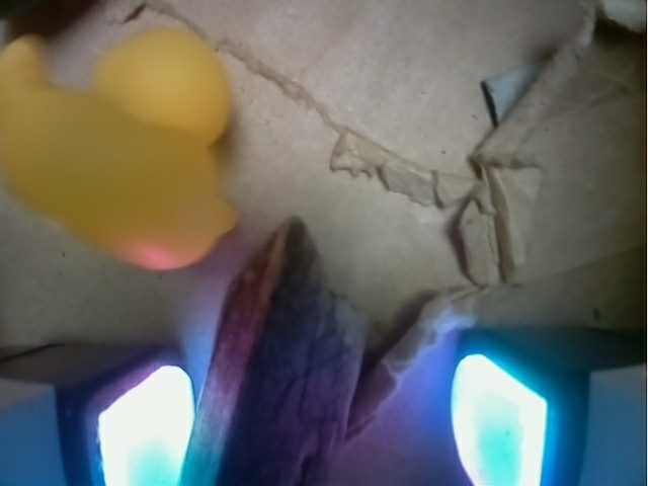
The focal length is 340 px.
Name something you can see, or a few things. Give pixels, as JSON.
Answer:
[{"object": "yellow duck", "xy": [123, 163]}, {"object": "wood chip", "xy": [285, 354]}]

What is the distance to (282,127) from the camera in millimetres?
77

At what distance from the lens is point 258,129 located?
0.078 metres
